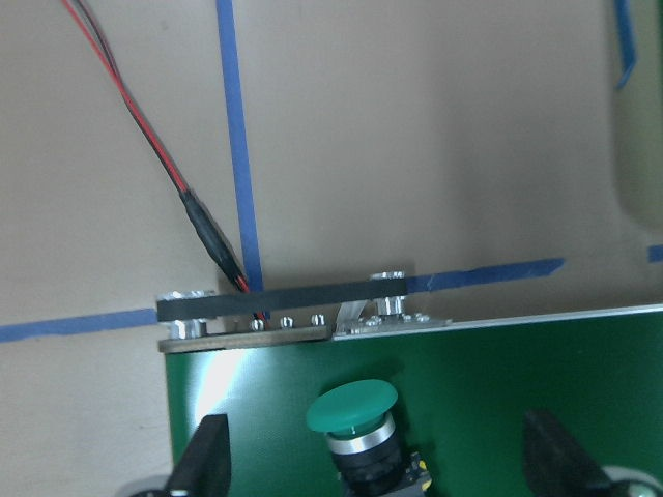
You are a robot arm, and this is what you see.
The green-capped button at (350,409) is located 5.2 centimeters from the end effector's fingertips.
